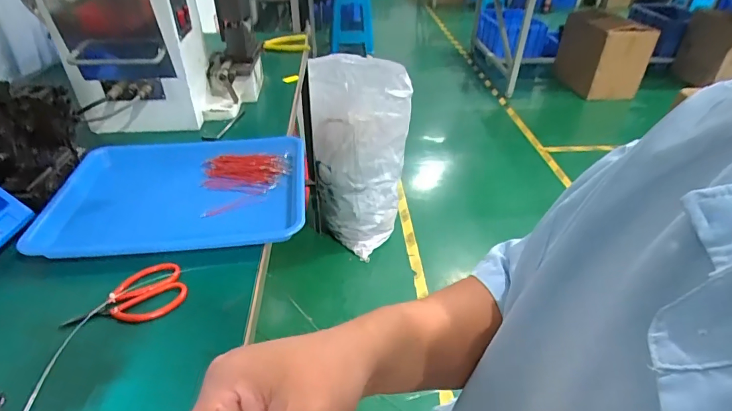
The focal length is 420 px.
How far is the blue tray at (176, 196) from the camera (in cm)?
59.5
